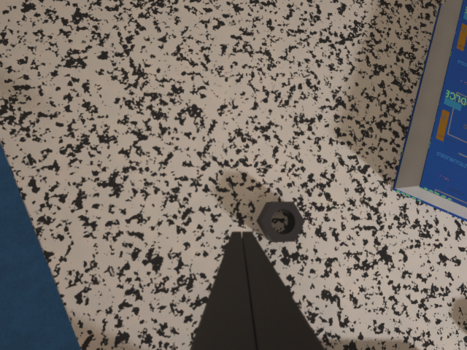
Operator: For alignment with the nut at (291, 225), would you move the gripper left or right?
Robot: right
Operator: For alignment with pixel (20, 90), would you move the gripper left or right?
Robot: left
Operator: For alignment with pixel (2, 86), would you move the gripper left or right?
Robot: left
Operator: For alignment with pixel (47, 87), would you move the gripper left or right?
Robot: left
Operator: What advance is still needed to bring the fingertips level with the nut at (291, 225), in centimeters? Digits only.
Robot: 4.9
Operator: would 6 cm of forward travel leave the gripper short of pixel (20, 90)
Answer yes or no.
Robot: Yes.
